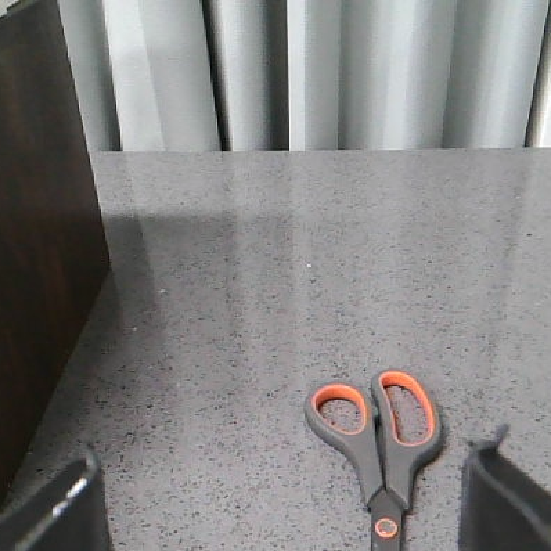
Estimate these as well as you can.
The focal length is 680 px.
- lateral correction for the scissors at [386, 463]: Right.
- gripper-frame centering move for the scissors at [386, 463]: Right by 5.7 cm; down by 12.7 cm.
